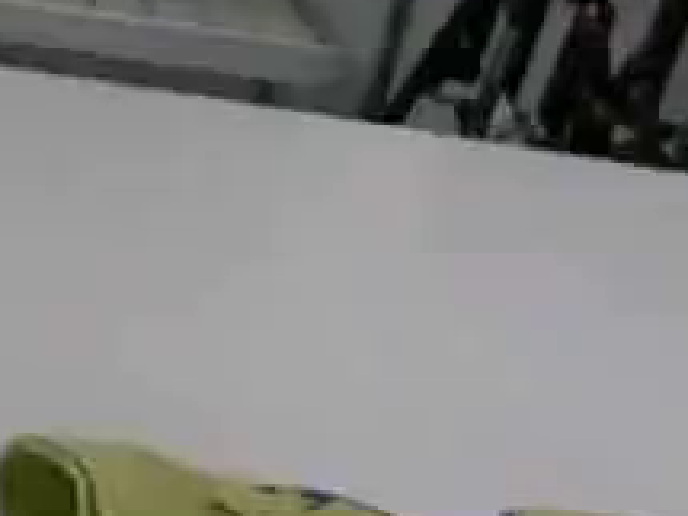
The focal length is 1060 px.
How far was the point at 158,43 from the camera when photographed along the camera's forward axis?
1.038 m

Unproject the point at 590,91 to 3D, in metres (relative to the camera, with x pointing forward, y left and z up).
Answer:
(1.198, -0.240, 0.165)

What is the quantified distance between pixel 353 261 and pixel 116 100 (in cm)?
18.9

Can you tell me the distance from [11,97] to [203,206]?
0.469 feet

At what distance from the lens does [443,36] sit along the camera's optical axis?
1.408 meters

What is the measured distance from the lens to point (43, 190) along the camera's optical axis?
446mm

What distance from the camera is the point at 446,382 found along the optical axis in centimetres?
38.5

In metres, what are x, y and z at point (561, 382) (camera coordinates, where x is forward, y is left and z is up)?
(0.409, -0.076, -0.047)

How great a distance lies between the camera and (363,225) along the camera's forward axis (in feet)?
1.649

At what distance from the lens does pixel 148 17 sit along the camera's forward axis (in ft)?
3.457

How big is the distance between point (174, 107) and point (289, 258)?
0.179m

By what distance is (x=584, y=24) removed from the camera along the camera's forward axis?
116.9cm

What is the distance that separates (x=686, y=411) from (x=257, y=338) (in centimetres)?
15.9

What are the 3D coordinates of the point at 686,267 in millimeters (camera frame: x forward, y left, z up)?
(558, -158, -7)

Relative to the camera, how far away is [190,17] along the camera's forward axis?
3.618 feet

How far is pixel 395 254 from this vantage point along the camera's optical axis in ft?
1.579
